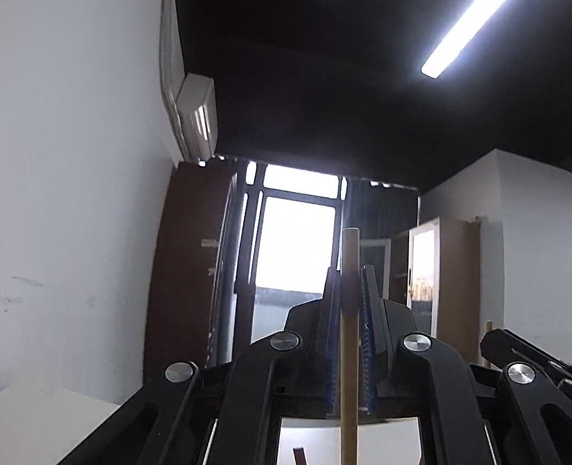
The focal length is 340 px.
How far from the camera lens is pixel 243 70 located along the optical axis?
2.237 metres

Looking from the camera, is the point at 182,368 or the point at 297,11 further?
the point at 297,11

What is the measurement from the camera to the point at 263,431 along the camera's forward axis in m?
0.061

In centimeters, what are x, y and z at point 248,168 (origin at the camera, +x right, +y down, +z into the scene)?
(-38.2, -63.1, 334.8)

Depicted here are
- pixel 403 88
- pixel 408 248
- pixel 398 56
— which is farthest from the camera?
pixel 408 248

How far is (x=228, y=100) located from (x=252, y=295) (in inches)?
68.41

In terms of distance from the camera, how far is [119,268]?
150.3 cm

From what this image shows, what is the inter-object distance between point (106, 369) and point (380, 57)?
240.8cm

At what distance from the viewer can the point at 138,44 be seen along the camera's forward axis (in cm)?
114.6

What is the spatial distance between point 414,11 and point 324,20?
0.541m

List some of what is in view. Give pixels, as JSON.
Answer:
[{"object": "glass door", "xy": [287, 262]}, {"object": "light wooden chopstick", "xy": [348, 409]}, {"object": "white wall", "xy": [31, 162]}]

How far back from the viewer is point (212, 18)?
5.632ft

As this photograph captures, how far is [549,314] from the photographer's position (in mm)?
1822

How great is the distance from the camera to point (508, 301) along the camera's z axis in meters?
1.834

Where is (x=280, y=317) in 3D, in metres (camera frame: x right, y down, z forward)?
(-0.071, 0.808, 3.143)

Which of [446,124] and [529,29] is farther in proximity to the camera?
[446,124]

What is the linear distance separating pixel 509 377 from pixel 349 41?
7.259 ft

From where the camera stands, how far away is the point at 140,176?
162.9cm
